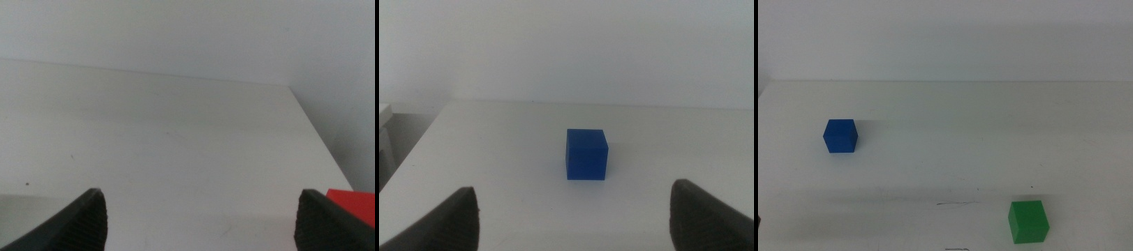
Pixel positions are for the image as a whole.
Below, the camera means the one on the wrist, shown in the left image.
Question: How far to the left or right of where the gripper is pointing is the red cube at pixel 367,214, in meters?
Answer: Close to 0.151 meters right.

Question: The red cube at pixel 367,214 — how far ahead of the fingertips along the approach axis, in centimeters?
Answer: Approximately 13.3 centimeters.

